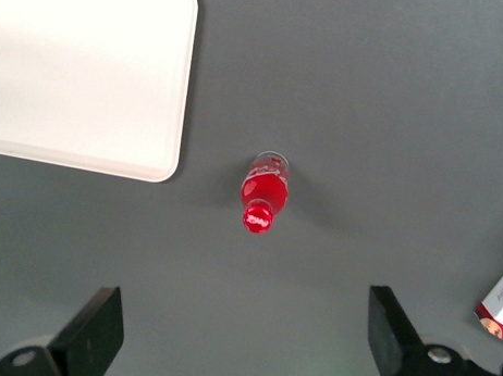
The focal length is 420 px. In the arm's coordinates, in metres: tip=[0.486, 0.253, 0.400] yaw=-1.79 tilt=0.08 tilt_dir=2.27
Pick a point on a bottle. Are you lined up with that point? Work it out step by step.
Bottle: pixel (266, 185)
Going straight down, the gripper lands at: (276, 130)
Offset right in the image ≈ -0.008 m
Offset up in the image ≈ -0.041 m
Image right, in the arm's axes = (cos(yaw), sin(yaw)) = (cos(-1.79), sin(-1.79)) = (-0.217, -0.976)
Image up, in the arm's axes = (-sin(yaw), cos(yaw)) = (0.976, -0.217)
Move = offset right * image right + offset up * image up = -0.008 * (-0.217, -0.976) + (-0.041) * (0.976, -0.217) = (-0.038, 0.017) m
New position = tip + move = (0.486, 0.253) + (-0.038, 0.017) = (0.448, 0.270) m
Length of the move = sqrt((-0.038)^2 + 0.017^2) = 0.042 m
Lined up (within 0.02 m)? 0.042 >= 0.02, so no
